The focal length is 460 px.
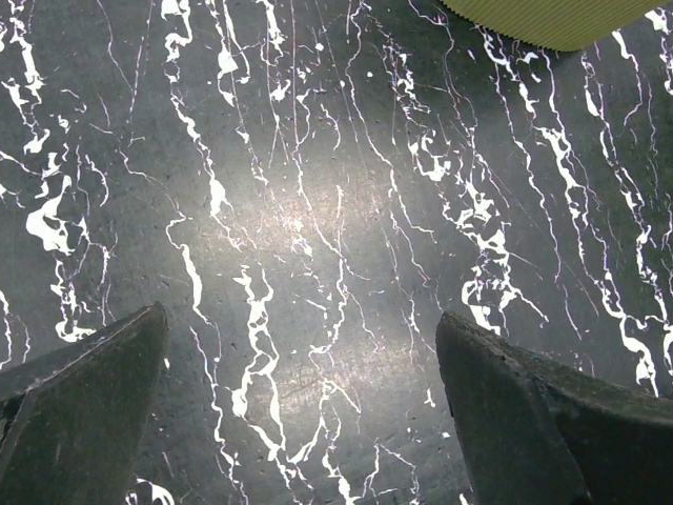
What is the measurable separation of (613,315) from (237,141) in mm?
384

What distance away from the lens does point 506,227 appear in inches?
16.65

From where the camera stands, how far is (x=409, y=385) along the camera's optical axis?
1.269 feet

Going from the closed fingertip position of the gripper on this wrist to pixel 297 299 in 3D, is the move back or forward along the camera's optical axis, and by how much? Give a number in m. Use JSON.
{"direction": "forward", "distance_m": 0.217}

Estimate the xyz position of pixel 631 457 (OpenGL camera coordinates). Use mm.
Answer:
(42, -29, -66)

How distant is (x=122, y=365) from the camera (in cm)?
10.7

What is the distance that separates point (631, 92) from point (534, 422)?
1.633ft

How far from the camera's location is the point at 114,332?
0.11m

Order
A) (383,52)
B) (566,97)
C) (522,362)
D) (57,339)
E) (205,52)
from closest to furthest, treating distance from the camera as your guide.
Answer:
(522,362), (57,339), (205,52), (383,52), (566,97)

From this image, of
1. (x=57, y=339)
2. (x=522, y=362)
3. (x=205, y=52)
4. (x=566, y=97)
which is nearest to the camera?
(x=522, y=362)

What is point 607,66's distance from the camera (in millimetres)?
466

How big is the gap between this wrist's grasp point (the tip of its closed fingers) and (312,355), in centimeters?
22.6

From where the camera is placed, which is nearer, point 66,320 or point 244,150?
point 66,320

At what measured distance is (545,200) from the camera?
1.431ft

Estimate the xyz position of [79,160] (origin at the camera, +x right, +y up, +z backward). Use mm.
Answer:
(-193, 69, -327)

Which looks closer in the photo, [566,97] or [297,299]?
[297,299]

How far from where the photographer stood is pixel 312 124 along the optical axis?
0.38 m

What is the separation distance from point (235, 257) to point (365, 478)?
0.21 m

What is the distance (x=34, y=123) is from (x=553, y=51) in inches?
18.19

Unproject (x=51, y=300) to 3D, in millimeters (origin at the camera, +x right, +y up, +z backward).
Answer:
(-208, -35, -315)

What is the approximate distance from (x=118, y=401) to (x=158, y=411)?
255 mm

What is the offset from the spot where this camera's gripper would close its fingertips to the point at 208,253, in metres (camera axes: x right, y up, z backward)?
(-0.087, 0.020, -0.200)

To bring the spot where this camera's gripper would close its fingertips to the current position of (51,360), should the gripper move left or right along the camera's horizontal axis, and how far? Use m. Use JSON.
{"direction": "left", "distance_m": 0.048}

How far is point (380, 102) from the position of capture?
0.40 m

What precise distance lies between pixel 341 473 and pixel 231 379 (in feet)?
0.39

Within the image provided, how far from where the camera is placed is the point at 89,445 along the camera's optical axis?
9.0 centimetres
